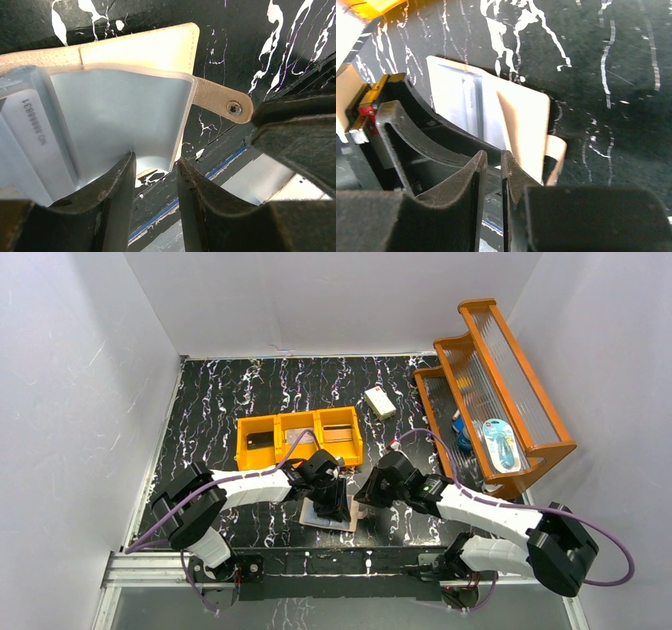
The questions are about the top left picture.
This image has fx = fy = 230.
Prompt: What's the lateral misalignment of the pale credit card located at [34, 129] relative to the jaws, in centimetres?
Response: Left by 5.0 cm.

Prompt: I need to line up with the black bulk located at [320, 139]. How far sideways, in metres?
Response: Right by 0.062 m.

